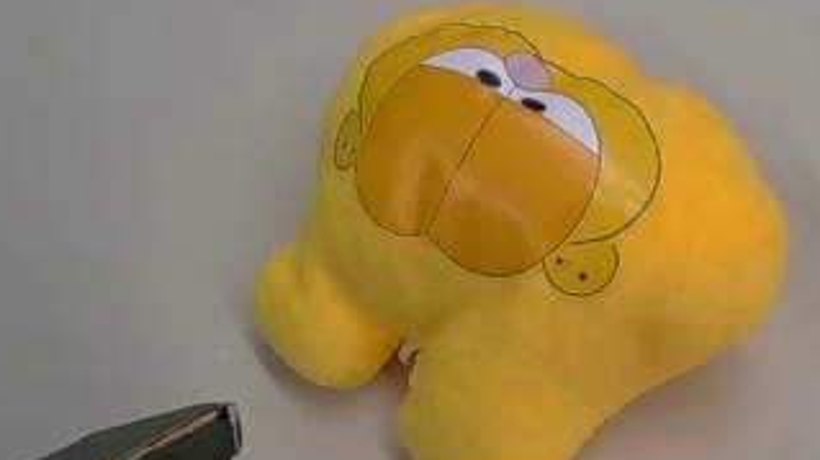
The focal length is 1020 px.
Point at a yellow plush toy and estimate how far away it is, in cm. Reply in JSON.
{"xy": [538, 219], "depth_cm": 19.4}
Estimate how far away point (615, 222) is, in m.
0.192
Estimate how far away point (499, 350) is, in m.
0.205
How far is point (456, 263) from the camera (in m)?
0.201
